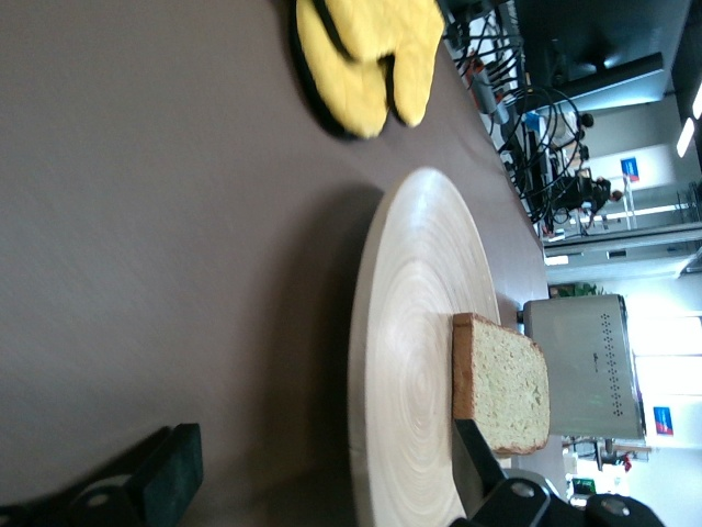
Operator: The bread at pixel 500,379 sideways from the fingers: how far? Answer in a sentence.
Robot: Relative to the jaws, the side-to-side position of the bread at pixel 500,379 is 13.8 centimetres to the right.
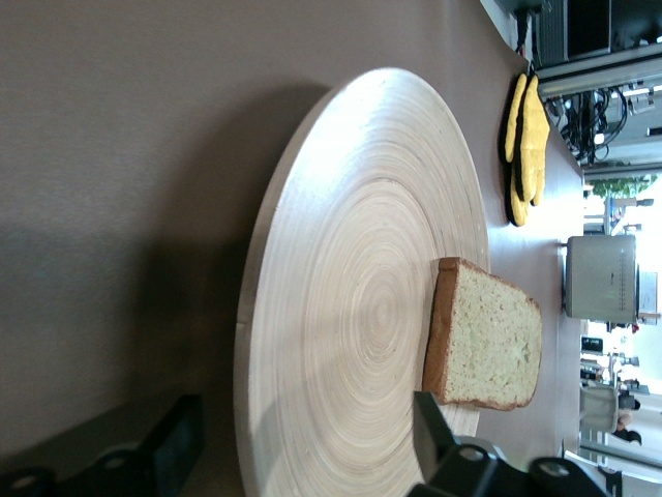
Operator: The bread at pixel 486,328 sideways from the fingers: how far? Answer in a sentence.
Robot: Relative to the jaws, the side-to-side position of the bread at pixel 486,328 is 14.0 centimetres to the right.
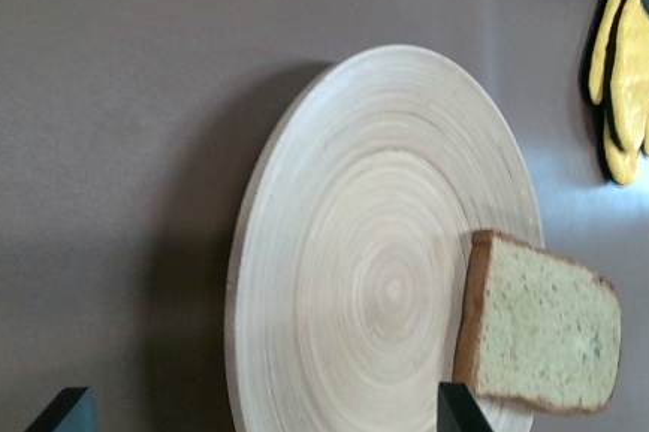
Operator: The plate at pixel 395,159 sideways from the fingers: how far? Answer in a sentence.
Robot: Relative to the jaws, the side-to-side position of the plate at pixel 395,159 is 6.7 centimetres to the right.
